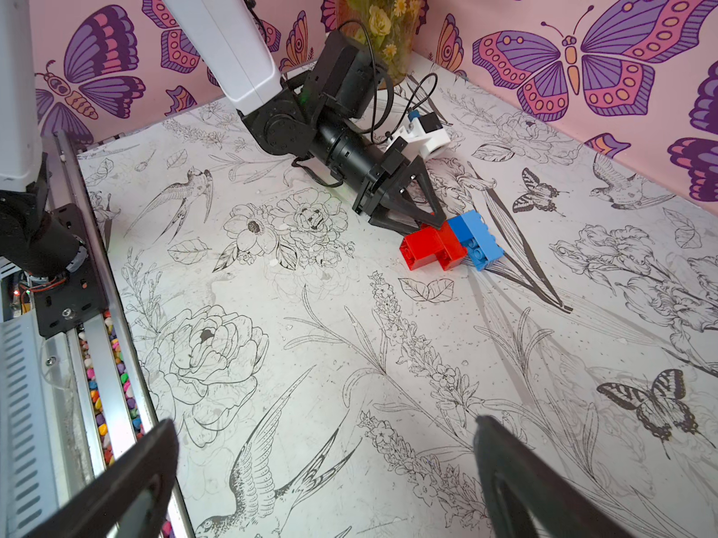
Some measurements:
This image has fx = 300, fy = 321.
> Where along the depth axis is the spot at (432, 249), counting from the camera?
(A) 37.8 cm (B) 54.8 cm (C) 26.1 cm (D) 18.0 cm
A
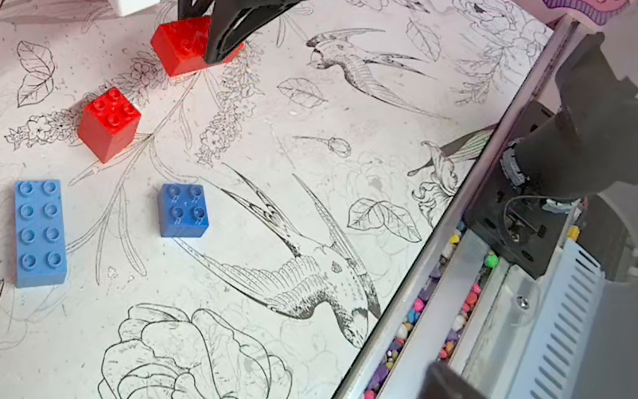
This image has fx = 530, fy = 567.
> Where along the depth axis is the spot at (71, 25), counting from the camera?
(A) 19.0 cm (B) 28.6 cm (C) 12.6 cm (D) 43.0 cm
D
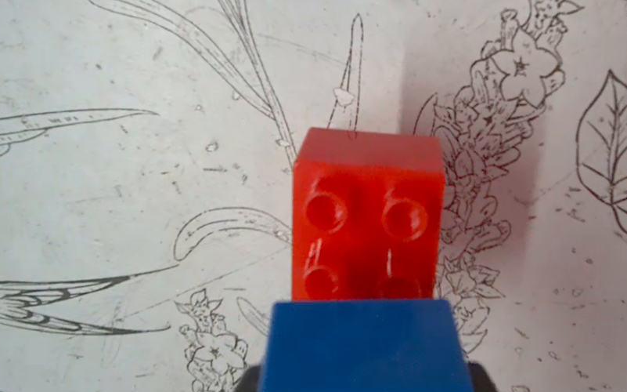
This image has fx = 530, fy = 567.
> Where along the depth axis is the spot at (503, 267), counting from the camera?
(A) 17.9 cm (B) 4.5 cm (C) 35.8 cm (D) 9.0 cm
A
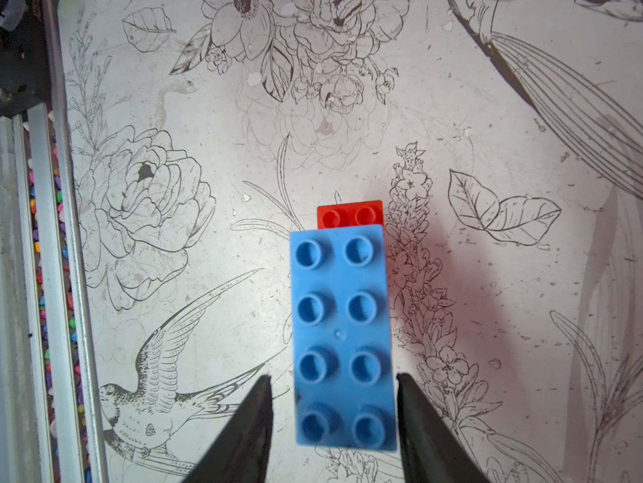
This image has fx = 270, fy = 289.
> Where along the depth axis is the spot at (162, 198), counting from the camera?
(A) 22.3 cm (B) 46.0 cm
A
